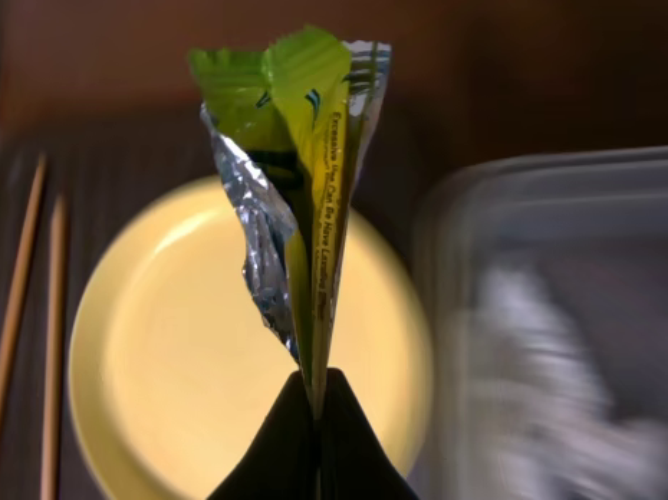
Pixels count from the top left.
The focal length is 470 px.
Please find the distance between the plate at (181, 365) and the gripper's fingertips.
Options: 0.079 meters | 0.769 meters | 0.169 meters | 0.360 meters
0.169 meters
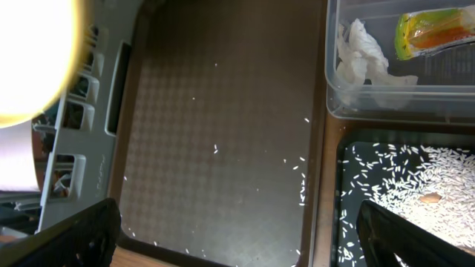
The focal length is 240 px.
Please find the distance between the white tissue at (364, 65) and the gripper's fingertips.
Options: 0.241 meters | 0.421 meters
0.241 meters
